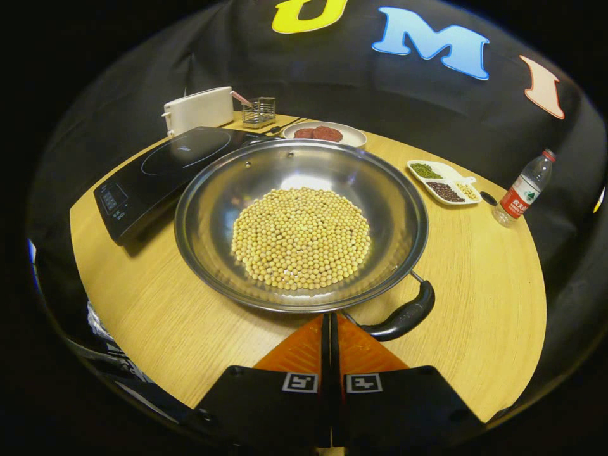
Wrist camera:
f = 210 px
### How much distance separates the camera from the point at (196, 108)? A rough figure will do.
43 centimetres from the camera.

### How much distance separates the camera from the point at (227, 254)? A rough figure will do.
21 centimetres from the camera.

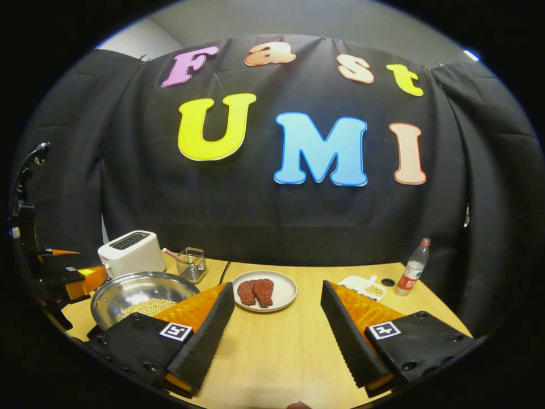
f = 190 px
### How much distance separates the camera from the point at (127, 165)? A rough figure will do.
66 centimetres from the camera.

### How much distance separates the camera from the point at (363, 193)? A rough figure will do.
64 centimetres from the camera.

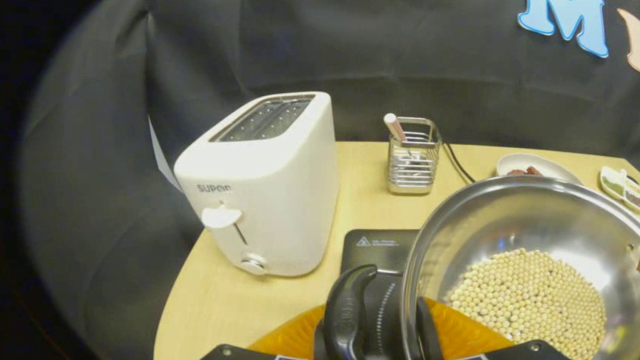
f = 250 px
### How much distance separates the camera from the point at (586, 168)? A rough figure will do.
34 centimetres from the camera.

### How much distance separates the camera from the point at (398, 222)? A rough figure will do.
34 centimetres from the camera.

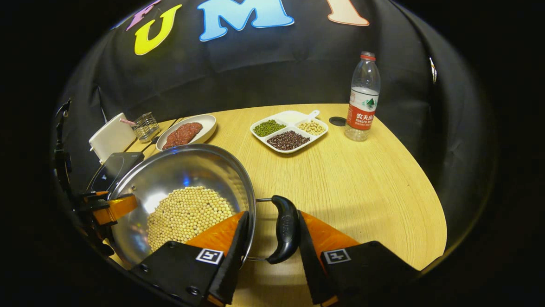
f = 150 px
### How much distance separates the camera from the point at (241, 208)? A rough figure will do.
17 centimetres from the camera.

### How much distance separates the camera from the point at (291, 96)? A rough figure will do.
52 centimetres from the camera.

